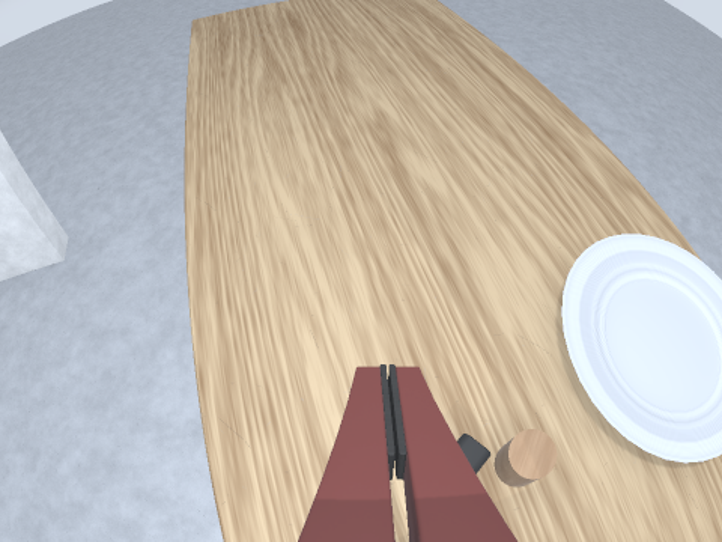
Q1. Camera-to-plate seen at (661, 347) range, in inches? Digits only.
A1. 12.9

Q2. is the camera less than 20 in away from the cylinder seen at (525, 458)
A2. Yes.

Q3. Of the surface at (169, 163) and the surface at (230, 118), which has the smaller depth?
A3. surface at (230, 118)

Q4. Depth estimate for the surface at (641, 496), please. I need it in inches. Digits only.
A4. 10.1

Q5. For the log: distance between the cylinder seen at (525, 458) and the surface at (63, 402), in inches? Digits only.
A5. 45.9

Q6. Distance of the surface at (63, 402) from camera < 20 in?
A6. No.

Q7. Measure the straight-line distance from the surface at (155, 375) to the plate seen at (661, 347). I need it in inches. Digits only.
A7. 42.0

